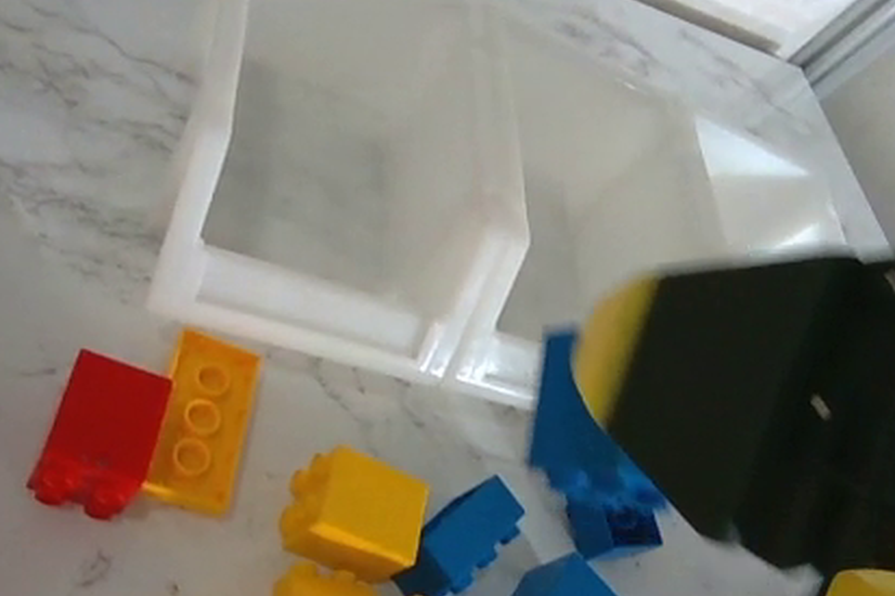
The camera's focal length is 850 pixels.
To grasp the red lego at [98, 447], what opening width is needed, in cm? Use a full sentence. The width across the red lego at [98, 447] works out to 3.1 centimeters.
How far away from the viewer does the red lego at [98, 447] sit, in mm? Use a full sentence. Along the camera's viewing axis, the red lego at [98, 447] is 258 millimeters out.
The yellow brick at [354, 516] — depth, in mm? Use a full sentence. The yellow brick at [354, 516] appears at a camera distance of 291 millimeters.
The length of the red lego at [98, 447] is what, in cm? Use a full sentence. Measured end to end, the red lego at [98, 447] is approximately 4.6 centimeters.
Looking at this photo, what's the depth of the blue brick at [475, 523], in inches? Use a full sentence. The depth of the blue brick at [475, 523] is 12.4 inches.
